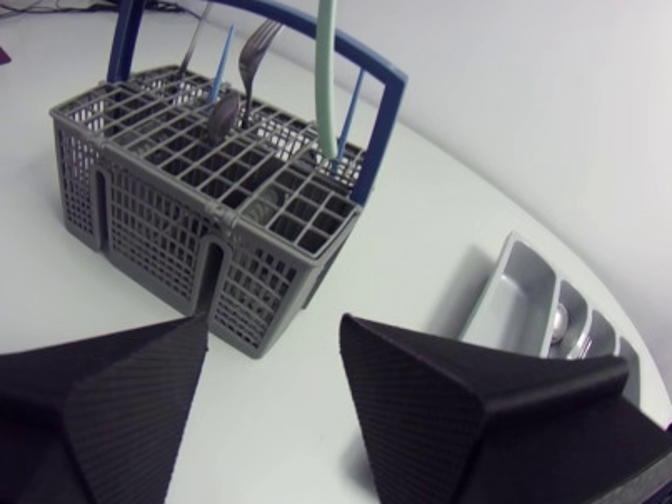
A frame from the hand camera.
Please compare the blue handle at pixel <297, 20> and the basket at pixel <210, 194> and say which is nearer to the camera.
blue handle

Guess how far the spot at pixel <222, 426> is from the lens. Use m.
0.227

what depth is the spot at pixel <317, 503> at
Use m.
0.213

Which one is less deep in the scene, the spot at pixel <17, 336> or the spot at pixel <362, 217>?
spot at pixel <17, 336>

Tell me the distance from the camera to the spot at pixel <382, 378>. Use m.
0.090

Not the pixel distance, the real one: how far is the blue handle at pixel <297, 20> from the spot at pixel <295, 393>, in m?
0.248

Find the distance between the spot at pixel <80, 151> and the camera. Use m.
0.207

